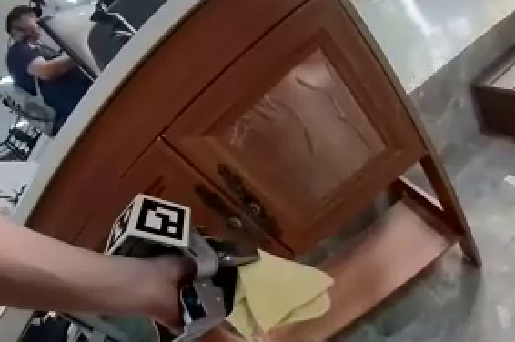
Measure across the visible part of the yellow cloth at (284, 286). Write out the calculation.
Real size ~ 10.4 cm
Endpoints: (274, 330), (290, 261)
Size in the image = sqrt((290 - 274)**2 + (330 - 261)**2) = 71 px
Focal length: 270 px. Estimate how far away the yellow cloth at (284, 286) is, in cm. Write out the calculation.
Distance from the camera = focal length * real size / size in the image = 270 * 10.4 / 71 = 39.5 cm
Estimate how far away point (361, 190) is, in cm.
41.8
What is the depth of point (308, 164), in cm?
38.4
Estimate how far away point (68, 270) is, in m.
0.194
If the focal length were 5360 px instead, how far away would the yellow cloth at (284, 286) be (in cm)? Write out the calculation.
Distance from the camera = focal length * real size / size in the image = 5360 * 10.4 / 71 = 785.1 cm
